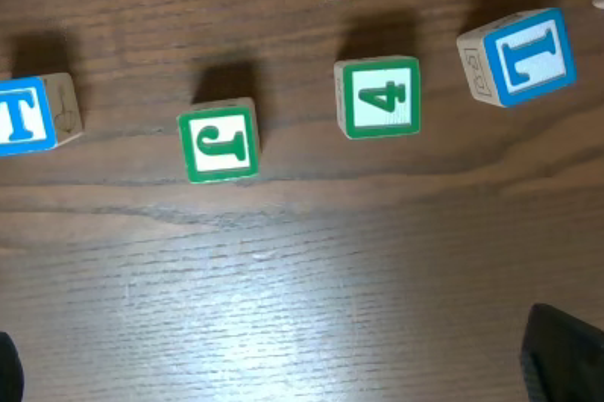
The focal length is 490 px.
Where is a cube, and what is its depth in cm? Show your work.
Pixel: (515, 52)
Opposite edges: (505, 19), (531, 98)
Apparent size = sqrt((531 - 505)^2 + (98 - 19)^2) = 83 px
Physical size: about 3.3 cm
Distance from the camera = focal length * physical size / apparent size = 490 * 3.3 / 83 = 19.5 cm
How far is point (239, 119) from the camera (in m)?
0.20
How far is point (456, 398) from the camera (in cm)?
26.7
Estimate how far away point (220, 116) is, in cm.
20.1
